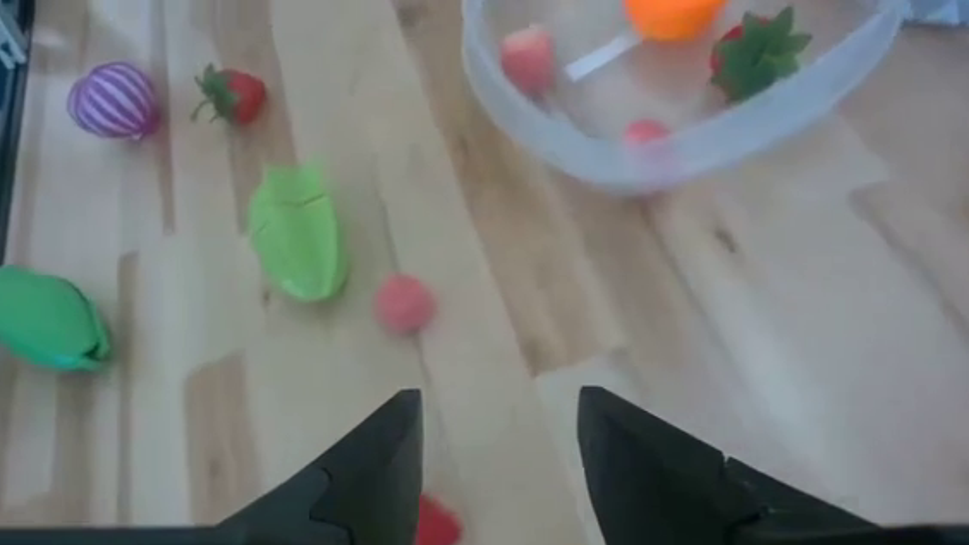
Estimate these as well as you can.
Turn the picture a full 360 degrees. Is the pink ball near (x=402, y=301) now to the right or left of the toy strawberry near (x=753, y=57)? Left
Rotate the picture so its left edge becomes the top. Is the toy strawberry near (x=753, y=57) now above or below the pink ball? Below
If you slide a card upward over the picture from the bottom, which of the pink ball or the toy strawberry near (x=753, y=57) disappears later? The toy strawberry
